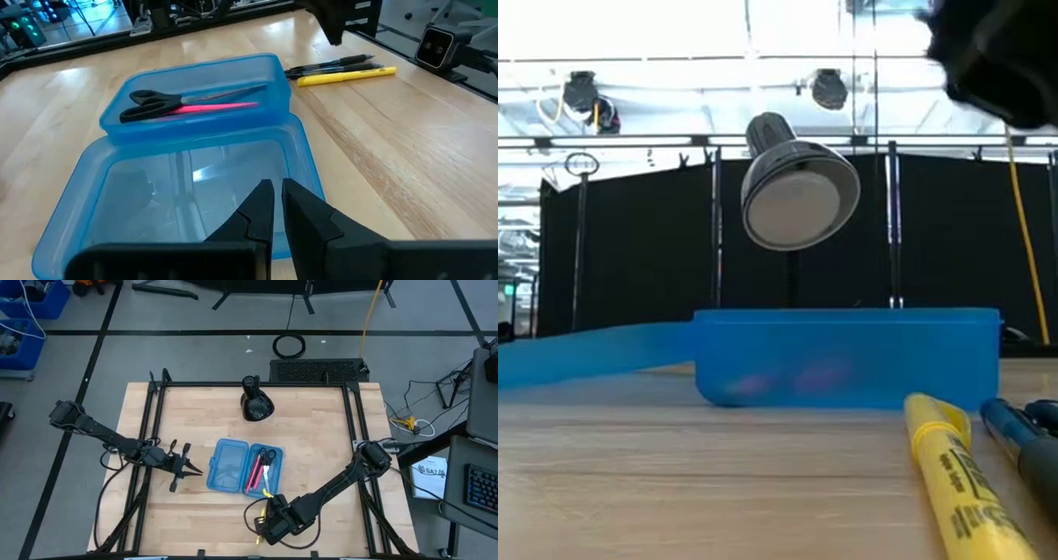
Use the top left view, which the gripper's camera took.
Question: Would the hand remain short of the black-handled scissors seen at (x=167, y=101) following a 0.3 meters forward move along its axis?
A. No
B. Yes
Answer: A

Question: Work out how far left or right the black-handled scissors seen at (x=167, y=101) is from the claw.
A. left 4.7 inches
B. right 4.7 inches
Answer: A

